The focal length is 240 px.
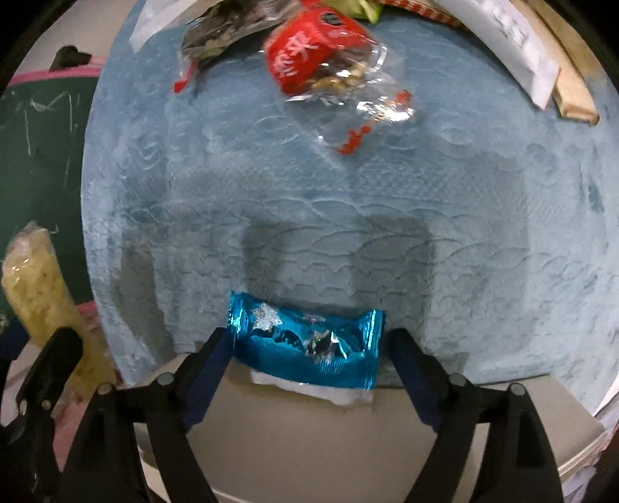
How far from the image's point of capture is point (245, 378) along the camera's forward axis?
0.111m

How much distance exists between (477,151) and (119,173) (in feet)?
0.701

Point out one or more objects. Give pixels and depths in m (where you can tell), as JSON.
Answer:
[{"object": "shiny blue snack packet", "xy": [306, 340], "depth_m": 0.096}, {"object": "red date packet", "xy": [310, 57]}, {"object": "dark packet", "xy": [232, 27]}, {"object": "white container", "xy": [310, 436], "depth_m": 0.080}, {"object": "cloth", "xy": [426, 231], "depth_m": 0.092}]

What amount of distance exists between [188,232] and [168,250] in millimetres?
21

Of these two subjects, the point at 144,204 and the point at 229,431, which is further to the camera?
the point at 144,204

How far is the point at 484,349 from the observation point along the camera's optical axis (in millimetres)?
98

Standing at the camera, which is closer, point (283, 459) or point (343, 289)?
point (283, 459)

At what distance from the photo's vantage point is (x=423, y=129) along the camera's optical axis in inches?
3.16

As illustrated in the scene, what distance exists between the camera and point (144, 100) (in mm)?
99

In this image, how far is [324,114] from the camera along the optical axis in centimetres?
8.7

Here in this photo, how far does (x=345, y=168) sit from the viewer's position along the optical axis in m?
0.092

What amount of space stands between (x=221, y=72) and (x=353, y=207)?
10.3cm

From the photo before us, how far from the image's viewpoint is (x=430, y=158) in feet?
0.274

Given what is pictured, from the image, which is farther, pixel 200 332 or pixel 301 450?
pixel 200 332

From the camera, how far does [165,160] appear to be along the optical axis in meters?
0.107

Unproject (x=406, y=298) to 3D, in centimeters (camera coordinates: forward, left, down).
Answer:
(10.1, -4.4, 1.5)

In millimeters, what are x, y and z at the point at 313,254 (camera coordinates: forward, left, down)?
(104, -2, -5)

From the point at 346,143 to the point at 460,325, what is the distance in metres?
0.101
